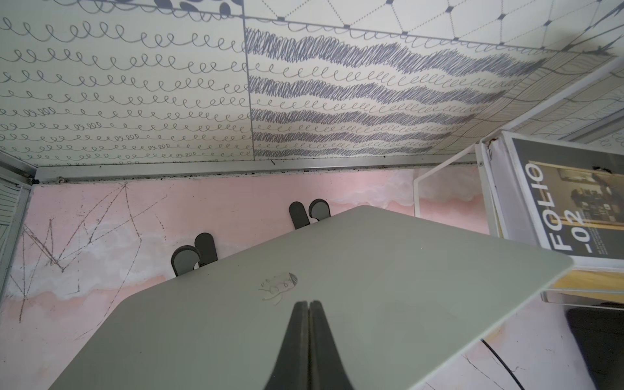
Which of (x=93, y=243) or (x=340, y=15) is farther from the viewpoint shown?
(x=93, y=243)

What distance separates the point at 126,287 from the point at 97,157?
0.715 ft

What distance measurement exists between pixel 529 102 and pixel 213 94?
0.542m

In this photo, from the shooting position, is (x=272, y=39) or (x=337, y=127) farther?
(x=337, y=127)

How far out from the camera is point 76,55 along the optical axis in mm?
221

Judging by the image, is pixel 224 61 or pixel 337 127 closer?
pixel 224 61

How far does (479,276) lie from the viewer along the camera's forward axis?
126mm

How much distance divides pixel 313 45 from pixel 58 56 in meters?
0.260

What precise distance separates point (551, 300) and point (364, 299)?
0.605 meters

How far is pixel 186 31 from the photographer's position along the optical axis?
0.212 meters

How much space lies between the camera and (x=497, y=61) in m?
0.298

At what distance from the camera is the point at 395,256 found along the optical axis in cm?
16.7

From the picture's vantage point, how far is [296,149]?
1.453 ft

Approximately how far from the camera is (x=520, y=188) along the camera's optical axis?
0.928 feet

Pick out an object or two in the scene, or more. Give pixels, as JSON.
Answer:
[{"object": "logo", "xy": [278, 288]}]

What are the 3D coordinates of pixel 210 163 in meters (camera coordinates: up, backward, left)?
(0.050, -0.437, 0.194)

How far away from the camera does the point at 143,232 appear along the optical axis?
36.2 centimetres

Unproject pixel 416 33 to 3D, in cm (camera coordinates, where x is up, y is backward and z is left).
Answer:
(16.5, -24.6, -12.2)
